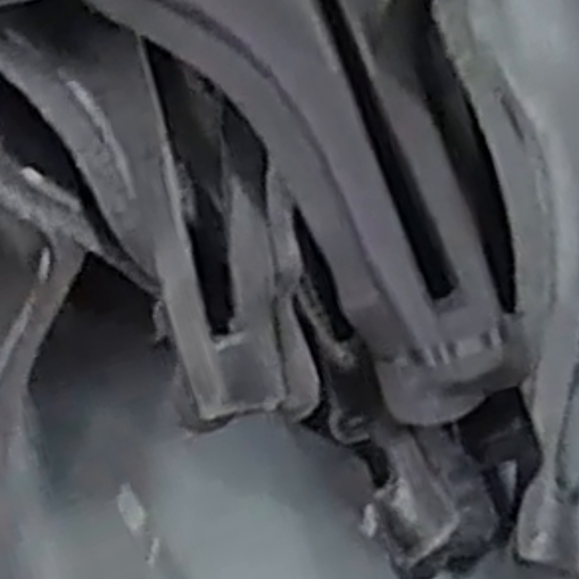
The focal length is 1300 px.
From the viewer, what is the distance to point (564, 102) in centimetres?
40.3

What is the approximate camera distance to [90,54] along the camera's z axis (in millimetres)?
421

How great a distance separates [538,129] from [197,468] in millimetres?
156

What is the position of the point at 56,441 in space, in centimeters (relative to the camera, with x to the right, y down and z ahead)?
(-7.8, 5.1, 44.0)

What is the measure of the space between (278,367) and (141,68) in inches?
4.31

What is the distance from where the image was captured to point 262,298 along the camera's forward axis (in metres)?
0.40

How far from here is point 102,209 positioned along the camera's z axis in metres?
0.40

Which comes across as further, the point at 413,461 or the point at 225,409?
the point at 413,461

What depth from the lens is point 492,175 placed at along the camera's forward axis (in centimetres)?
40.4

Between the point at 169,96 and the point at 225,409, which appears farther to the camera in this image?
the point at 169,96

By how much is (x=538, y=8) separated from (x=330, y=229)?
9.3cm

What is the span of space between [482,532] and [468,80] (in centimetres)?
14.2

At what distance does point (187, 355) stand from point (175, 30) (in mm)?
102

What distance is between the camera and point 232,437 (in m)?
0.43

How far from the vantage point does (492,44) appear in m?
0.40

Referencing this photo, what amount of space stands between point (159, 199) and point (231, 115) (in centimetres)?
3.5

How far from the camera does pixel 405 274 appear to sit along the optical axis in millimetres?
389

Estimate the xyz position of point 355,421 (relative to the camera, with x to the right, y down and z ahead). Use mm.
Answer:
(21, 41, 417)

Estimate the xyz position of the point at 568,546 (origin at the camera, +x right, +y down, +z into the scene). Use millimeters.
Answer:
(86, 79, 416)

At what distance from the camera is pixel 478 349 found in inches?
15.29
